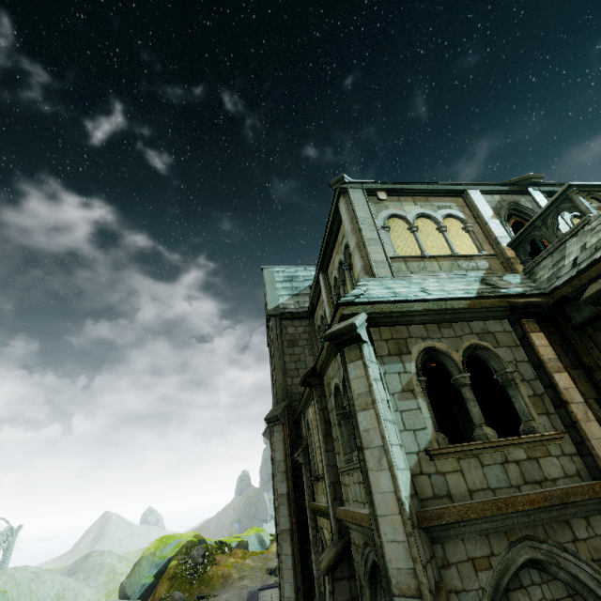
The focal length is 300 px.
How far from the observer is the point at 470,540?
4.42 meters

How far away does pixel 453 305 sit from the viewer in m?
6.32

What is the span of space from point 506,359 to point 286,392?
35.4 ft

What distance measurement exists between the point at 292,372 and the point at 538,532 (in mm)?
11949

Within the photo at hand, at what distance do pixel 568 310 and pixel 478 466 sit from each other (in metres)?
4.16

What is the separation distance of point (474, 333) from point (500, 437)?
7.66 m

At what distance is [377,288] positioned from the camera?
7.21 metres

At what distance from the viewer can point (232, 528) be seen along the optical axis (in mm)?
70875

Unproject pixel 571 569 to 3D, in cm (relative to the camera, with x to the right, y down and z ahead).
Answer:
(398, 396, 442)

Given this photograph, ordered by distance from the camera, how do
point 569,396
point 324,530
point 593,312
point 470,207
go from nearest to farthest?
point 569,396 < point 593,312 < point 324,530 < point 470,207

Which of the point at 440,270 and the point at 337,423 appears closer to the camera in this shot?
the point at 337,423

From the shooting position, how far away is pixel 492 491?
481 centimetres

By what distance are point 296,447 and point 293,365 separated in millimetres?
3935

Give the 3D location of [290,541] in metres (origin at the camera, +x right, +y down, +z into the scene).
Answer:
(-0.38, 9.37, 11.70)

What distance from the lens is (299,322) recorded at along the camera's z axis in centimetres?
1745

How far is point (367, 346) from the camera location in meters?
5.64

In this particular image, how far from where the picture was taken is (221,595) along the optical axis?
20.5m

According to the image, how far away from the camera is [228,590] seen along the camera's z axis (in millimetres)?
21281

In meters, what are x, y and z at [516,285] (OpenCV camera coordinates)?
(5.48, -0.39, 7.61)

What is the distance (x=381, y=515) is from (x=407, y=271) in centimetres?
605

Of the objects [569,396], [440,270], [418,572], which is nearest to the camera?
[418,572]

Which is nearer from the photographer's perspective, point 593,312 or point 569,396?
point 569,396

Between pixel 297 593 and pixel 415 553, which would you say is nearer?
pixel 415 553
